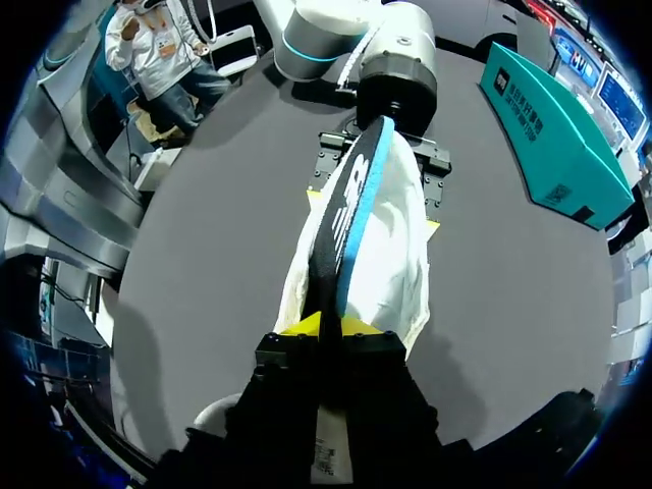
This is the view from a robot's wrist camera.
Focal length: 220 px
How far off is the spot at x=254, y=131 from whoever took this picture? 12.1 in.
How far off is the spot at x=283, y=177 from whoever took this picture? 10.4 in.
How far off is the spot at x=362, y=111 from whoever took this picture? 6.7 in.
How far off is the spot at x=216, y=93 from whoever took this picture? 36.8 in.
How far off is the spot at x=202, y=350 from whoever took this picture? 7.2 in.
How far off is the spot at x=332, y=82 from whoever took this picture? 14.1 in.
